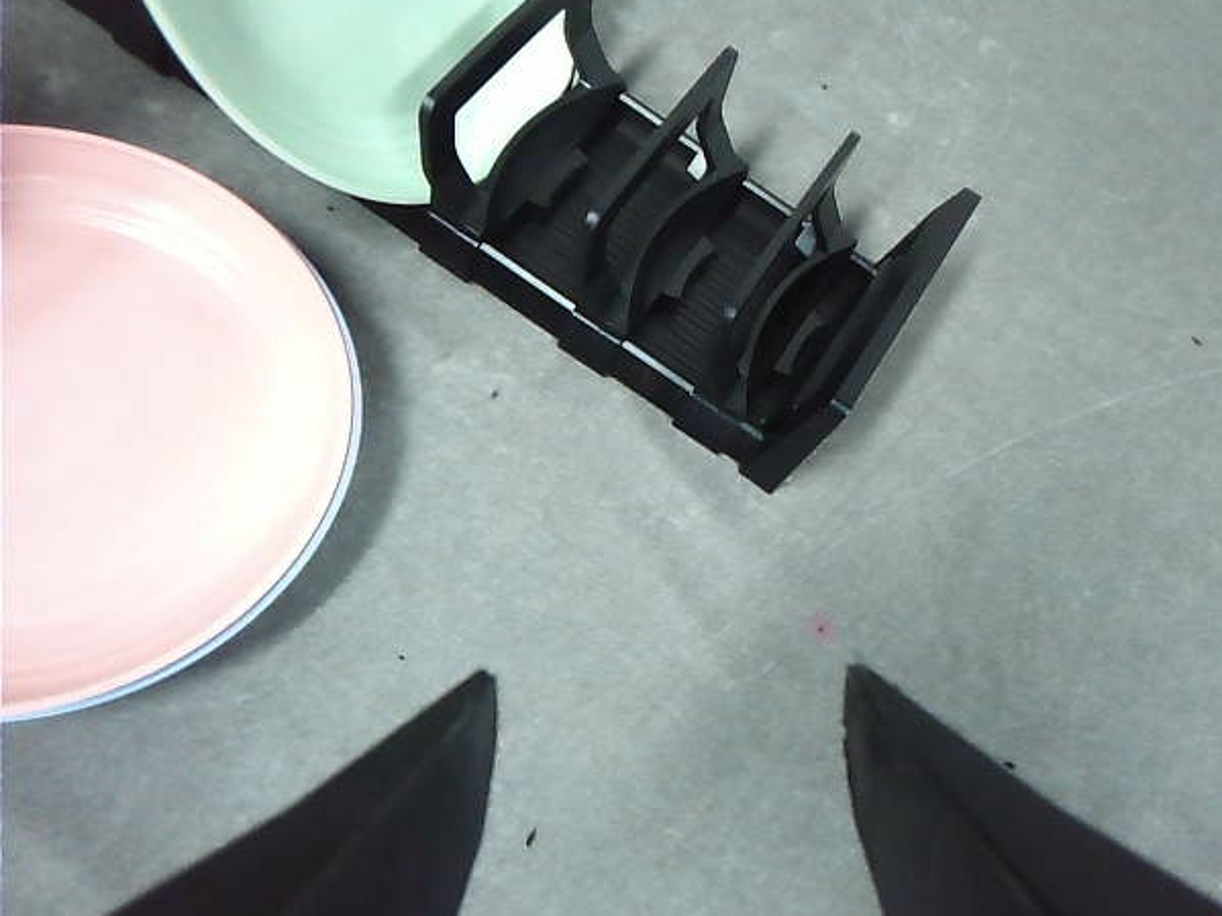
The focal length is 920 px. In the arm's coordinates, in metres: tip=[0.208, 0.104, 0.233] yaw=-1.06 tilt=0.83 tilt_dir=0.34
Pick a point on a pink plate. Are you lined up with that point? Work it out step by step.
Pink plate: pixel (143, 400)
Going straight down, the gripper lands at: (549, 830)
Gap right in the picture ≈ -0.152 m
Gap up in the picture ≈ 0.136 m
Picture right, in the arm's axes = (cos(yaw), sin(yaw)) = (cos(-1.06), sin(-1.06)) = (0.489, -0.872)
Picture up, in the arm's axes = (-sin(yaw), cos(yaw)) = (0.872, 0.489)
Move = gap right × picture right + gap up × picture up = -0.152 × (0.489, -0.872) + 0.136 × (0.872, 0.489) = (0.044, 0.199) m
Goal = tip + move = (0.208, 0.104) + (0.044, 0.199) = (0.252, 0.303) m
Distance to move = √(0.044² + 0.199²) = 0.204 m
Lined up (within 0.02 m)? 0.204 ≥ 0.02, so no
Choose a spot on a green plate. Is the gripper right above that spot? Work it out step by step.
Green plate: pixel (349, 62)
Going straight down, the gripper lands at: (549, 830)
Gap right in the picture ≈ -0.097 m
Gap up in the picture ≈ 0.261 m
Picture right, in the arm's axes = (cos(yaw), sin(yaw)) = (cos(-1.06), sin(-1.06)) = (0.489, -0.872)
Picture up, in the arm's axes = (-sin(yaw), cos(yaw)) = (0.872, 0.489)
Move = gap right × picture right + gap up × picture up = -0.097 × (0.489, -0.872) + 0.261 × (0.872, 0.489) = (0.180, 0.212) m
Goal = tip + move = (0.208, 0.104) + (0.180, 0.212) = (0.388, 0.316) m
Distance to move = √(0.180² + 0.212²) = 0.278 m
Lined up (within 0.02 m)? 0.278 ≥ 0.02, so no
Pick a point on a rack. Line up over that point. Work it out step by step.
Rack: pixel (694, 278)
Going straight down, the gripper lands at: (549, 830)
Gap right in the picture ≈ 0.045 m
Gap up in the picture ≈ 0.219 m
Picture right, in the arm's axes = (cos(yaw), sin(yaw)) = (cos(-1.06), sin(-1.06)) = (0.489, -0.872)
Picture up, in the arm's axes = (-sin(yaw), cos(yaw)) = (0.872, 0.489)
Move = gap right × picture right + gap up × picture up = 0.045 × (0.489, -0.872) + 0.219 × (0.872, 0.489) = (0.213, 0.068) m
Goal = tip + move = (0.208, 0.104) + (0.213, 0.068) = (0.421, 0.172) m
Distance to move = √(0.213² + 0.068²) = 0.224 m
Lined up before the move (within 0.02 m)? 0.224 ≥ 0.02, so no
